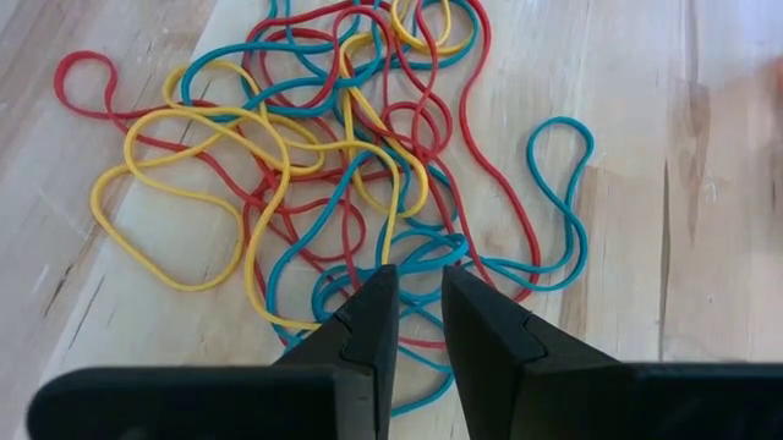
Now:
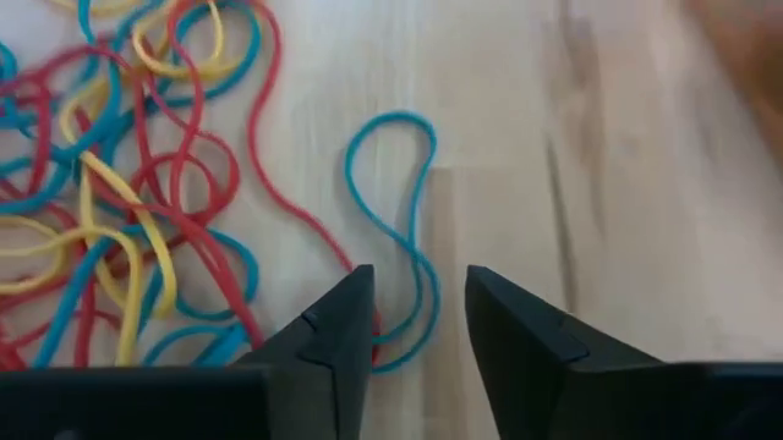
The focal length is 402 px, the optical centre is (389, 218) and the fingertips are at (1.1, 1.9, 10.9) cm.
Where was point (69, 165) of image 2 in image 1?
[335, 92]
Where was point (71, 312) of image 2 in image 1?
[338, 199]
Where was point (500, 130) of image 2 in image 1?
[635, 150]
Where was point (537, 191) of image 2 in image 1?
[653, 199]
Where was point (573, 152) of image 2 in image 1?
[681, 178]
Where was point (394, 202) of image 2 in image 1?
[557, 181]
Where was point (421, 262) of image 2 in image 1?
[573, 223]
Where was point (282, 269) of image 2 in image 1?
[475, 209]
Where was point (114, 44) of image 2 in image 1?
[373, 8]
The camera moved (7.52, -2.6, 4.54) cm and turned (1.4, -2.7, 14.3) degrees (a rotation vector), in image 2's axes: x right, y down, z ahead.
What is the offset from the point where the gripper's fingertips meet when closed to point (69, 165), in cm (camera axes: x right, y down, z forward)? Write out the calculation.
Match in image 1: (335, 92)
Lens distortion: small
With the camera's turn undone = (335, 92) rotated by (-1.4, 2.7, -14.3) degrees = (327, 118)
Parallax in x = 327 - 69 = 258 px
Pixels from centre = 327 - 389 = -62 px
Depth = (focal length * move right - pixels from centre * move ahead) / parallax = (402 * 7.52 - (-62) * 4.54) / 258 = (3023.04 - (-281.48)) / 258 = 3304.52 / 258 = 12.8 cm
Right of the camera: about -10.4 cm
Down from the camera: about -1.7 cm
From the fingertips = (right, down, depth) - fingertips = (-10.4, -1.7, 12.8) - (1.1, 1.9, 10.9) = (-11.5, -3.6, 1.9) cm
Would the fingertips close on that exact spot? no
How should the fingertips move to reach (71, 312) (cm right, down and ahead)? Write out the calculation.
Match in image 1: (338, 199)
Lens distortion: small
With the camera's turn undone = (338, 199) rotated by (-1.4, 2.7, -14.3) degrees = (355, 220)
Parallax in x = 355 - 71 = 284 px
Pixels from centre = 355 - 389 = -34 px
Depth = (focal length * move right - pixels from centre * move ahead) / parallax = (402 * 7.52 - (-34) * 4.54) / 284 = (3023.04 - (-154.36)) / 284 = 3177.4 / 284 = 11.2 cm
Right of the camera: about -9.0 cm
Down from the camera: about 2.7 cm
From the fingertips = (right, down, depth) - fingertips = (-9.0, 2.7, 11.2) - (1.1, 1.9, 10.9) = (-10.1, 0.8, 0.3) cm
Would the fingertips close on that exact spot? no
